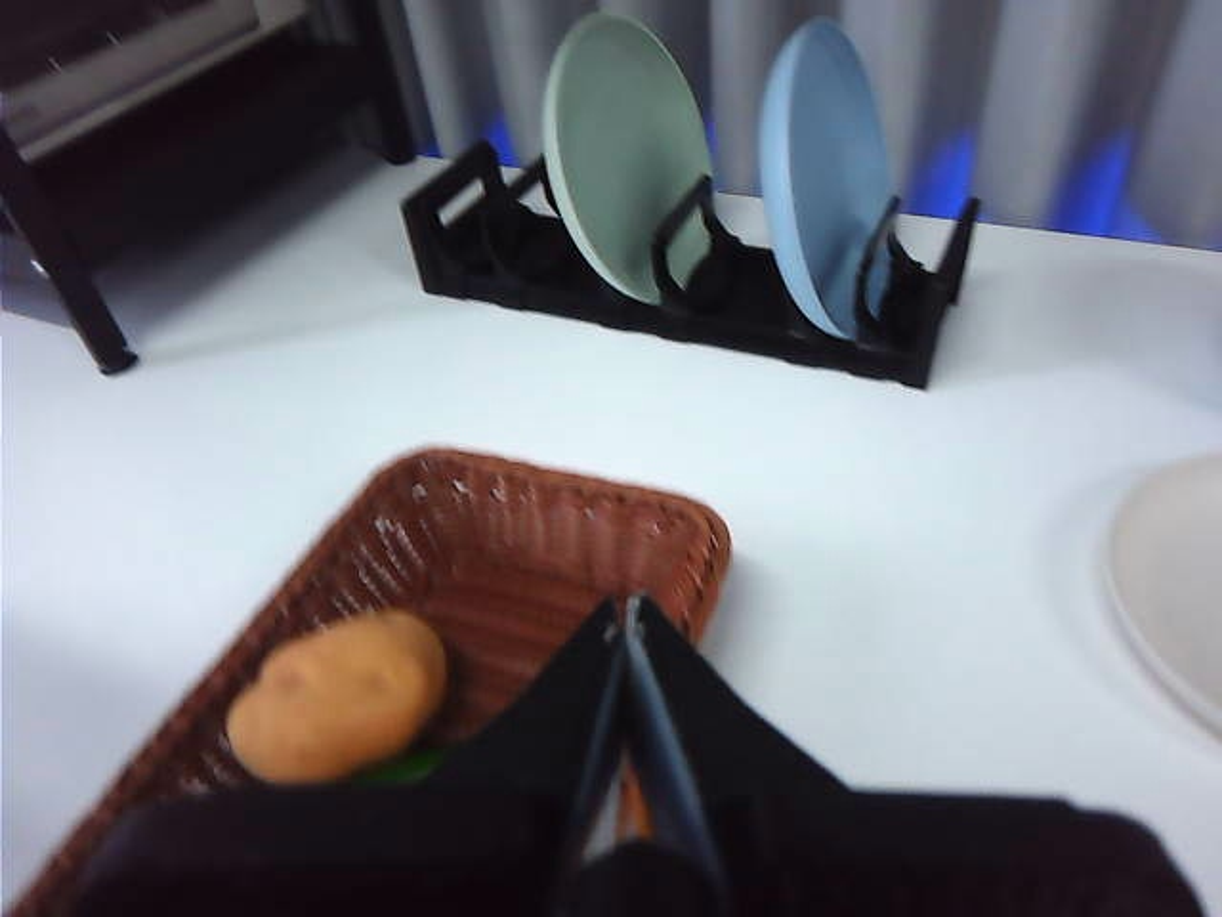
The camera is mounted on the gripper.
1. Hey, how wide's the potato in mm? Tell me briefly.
For the potato, the width is 59mm.
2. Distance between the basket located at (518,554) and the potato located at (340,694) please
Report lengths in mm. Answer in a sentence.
A string stretched from the basket to the potato would measure 138mm.
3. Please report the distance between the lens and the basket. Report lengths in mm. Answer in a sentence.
Relative to the camera, the basket sits at a depth of 466mm.
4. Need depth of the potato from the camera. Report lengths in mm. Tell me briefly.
The potato has a depth from the camera of 347mm.
